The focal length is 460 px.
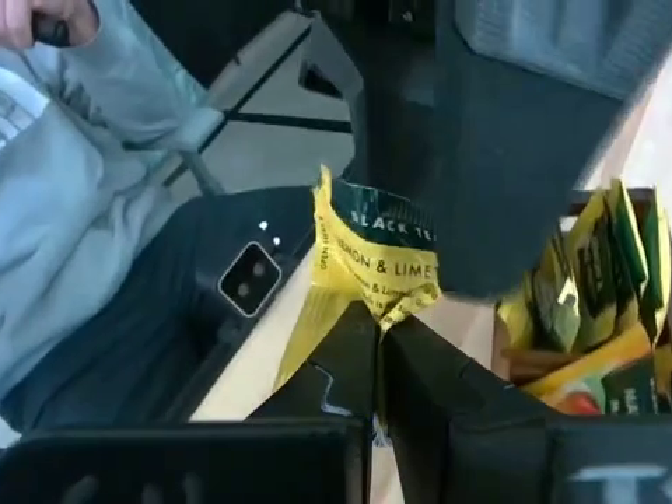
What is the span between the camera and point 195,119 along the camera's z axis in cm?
79.4

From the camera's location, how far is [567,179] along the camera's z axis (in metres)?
0.069

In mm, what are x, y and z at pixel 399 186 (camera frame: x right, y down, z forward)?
(16, -16, 115)

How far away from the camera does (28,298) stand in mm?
612

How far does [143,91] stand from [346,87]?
2.208 feet

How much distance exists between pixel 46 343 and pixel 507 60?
2.363ft

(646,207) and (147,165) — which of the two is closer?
(646,207)

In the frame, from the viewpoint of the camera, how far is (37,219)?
62.8 centimetres

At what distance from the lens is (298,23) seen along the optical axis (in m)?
2.998

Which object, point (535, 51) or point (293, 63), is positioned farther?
point (293, 63)

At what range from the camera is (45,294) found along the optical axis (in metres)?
0.626

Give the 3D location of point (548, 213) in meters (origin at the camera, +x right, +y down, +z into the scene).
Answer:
(0.033, -0.006, 0.070)

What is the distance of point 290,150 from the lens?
208.3 cm

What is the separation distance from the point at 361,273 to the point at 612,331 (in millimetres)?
127

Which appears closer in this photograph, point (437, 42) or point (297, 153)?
point (437, 42)

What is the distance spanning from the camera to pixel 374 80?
120 mm

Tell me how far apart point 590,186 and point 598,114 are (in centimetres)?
27.0
